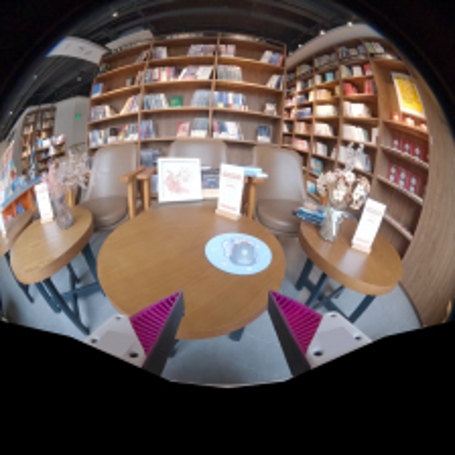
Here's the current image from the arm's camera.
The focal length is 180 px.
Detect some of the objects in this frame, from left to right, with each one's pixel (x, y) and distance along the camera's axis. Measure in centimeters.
brown leather chair: [110, 198], 110.0 cm
book: [175, 100], 173.1 cm
white picture frame: [179, 179], 108.5 cm
book: [183, 126], 196.5 cm
brown leather chair: [212, 153], 122.5 cm
round blue mouse pad: [228, 252], 52.7 cm
white sign stand: [230, 175], 67.3 cm
gray computer mouse: [242, 254], 48.2 cm
book: [263, 131], 199.4 cm
brown leather chair: [283, 191], 133.6 cm
glass vase: [334, 218], 59.5 cm
white sign stand: [364, 236], 57.5 cm

